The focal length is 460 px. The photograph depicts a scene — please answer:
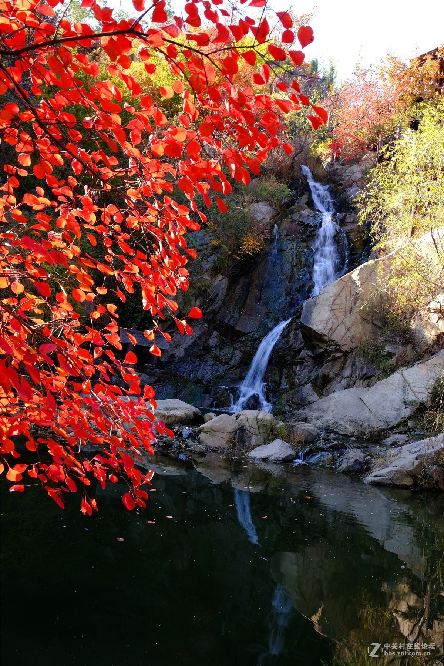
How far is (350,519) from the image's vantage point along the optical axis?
5.23 meters

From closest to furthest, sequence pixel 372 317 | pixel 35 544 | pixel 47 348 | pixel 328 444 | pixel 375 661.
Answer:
pixel 47 348 < pixel 375 661 < pixel 35 544 < pixel 328 444 < pixel 372 317

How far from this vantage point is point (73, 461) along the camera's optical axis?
239 cm

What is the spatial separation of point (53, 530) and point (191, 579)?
1.32 metres

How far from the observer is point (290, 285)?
14.3 meters

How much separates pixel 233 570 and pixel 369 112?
19325mm

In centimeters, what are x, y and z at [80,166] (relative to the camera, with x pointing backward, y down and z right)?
(-203, -74, -63)

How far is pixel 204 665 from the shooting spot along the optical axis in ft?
7.90

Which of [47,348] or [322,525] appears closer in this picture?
[47,348]

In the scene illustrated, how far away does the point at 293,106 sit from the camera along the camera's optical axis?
1656 mm

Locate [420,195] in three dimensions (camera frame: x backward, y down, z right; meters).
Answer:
(-9.80, -2.95, 4.26)

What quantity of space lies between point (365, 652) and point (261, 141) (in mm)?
2886

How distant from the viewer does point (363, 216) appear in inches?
478

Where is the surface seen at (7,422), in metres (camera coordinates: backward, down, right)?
(-2.25, 0.44, -1.06)

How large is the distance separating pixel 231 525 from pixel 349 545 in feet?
3.82

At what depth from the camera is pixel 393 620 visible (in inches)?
122

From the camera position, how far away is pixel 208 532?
169 inches

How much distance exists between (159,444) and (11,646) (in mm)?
5781

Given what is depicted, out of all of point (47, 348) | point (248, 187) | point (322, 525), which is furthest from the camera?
point (248, 187)

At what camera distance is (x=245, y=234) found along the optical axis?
14.1 m

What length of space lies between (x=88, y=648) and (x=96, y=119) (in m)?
2.63

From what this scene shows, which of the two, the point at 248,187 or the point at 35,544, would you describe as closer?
the point at 35,544
